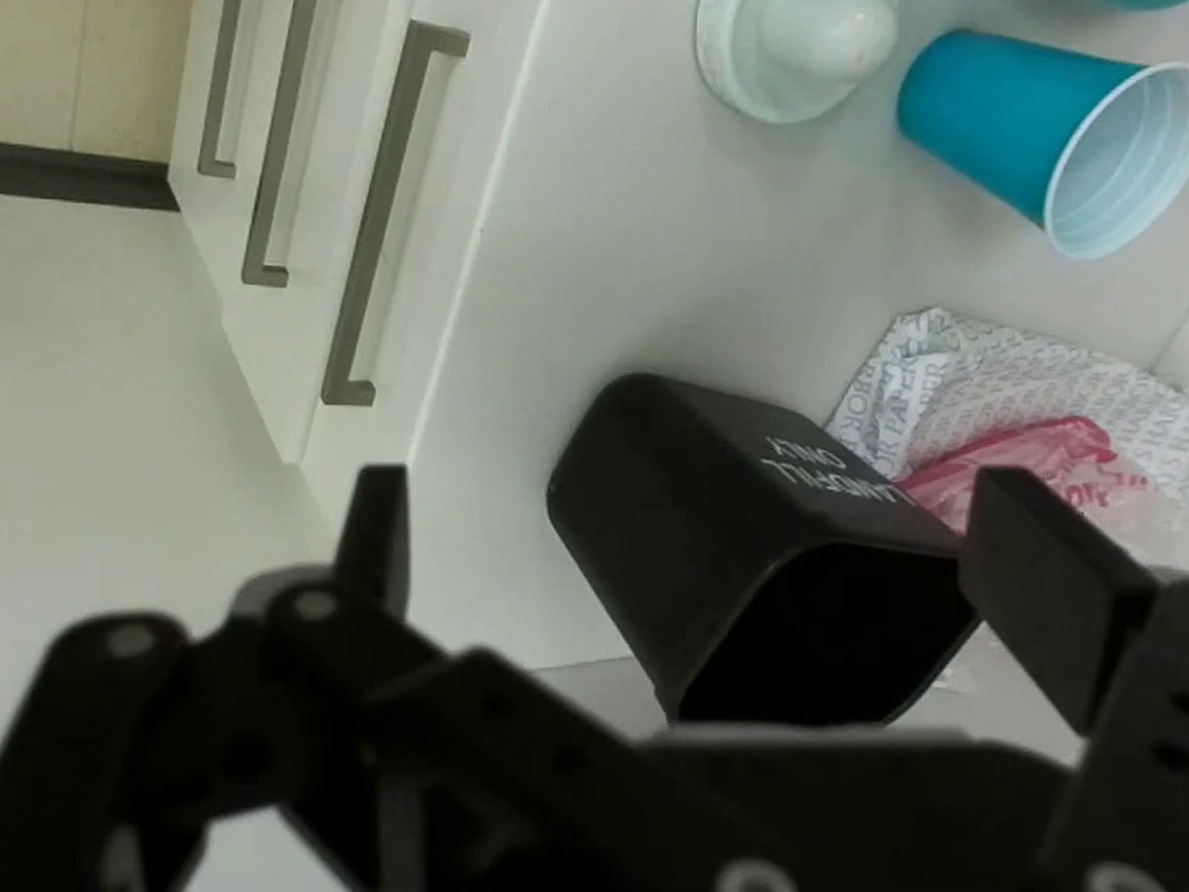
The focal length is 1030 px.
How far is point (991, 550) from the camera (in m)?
0.152
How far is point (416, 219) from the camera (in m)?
0.608
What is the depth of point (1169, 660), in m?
0.098
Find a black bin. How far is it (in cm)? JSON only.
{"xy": [709, 499], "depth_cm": 48.2}
